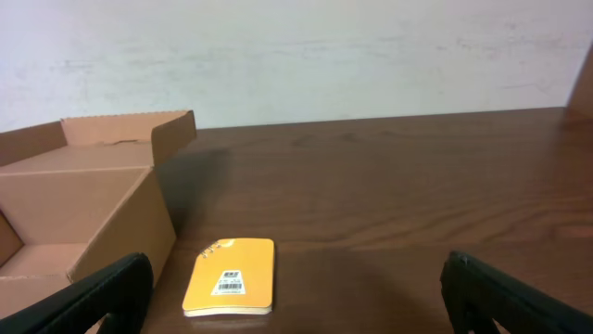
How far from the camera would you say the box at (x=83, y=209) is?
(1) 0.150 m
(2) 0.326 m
(2)
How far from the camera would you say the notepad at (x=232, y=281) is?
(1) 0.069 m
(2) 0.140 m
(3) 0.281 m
(3)
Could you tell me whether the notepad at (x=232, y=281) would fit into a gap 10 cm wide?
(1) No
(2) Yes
(2)
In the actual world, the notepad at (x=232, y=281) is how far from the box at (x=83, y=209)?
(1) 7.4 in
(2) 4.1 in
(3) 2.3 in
(1)
